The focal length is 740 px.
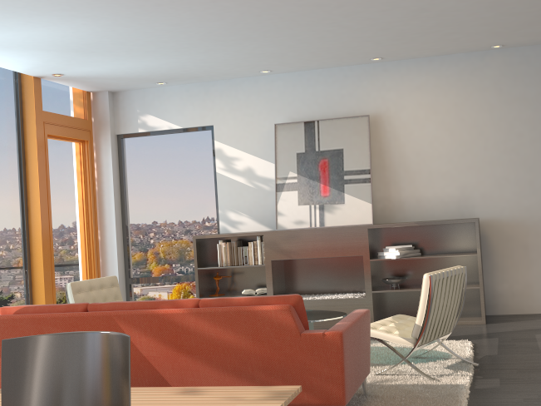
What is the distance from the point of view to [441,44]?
8.20 metres

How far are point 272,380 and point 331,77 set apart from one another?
5.49 meters

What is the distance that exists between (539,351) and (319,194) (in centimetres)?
343

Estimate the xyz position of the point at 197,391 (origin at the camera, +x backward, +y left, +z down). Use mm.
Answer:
(-4276, 417, 1079)

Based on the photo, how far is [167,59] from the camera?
324 inches

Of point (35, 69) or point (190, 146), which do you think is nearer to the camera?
point (35, 69)

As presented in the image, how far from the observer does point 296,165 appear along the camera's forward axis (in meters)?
9.09

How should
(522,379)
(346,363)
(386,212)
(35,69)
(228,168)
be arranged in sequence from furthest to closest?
(228,168) → (386,212) → (35,69) → (522,379) → (346,363)

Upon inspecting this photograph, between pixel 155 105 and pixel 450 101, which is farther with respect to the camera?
pixel 155 105

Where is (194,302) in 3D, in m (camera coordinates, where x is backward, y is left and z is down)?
(-4.58, 0.46, 0.61)

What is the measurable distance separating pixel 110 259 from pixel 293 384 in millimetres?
5999

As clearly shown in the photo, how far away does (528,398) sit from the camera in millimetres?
4873

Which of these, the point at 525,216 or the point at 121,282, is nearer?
the point at 525,216

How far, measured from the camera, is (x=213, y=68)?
886cm

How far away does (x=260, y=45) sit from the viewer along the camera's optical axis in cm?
780

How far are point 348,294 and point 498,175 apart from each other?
227cm

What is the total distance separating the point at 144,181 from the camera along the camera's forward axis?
10.0 metres

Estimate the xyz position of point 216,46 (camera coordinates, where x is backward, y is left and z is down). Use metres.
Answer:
(-7.73, 0.56, -1.64)

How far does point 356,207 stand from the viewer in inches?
345

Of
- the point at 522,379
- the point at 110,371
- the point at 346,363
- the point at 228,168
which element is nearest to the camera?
the point at 110,371

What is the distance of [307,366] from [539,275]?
505 centimetres

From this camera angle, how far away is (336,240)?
848 cm

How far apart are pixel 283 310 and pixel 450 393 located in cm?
151
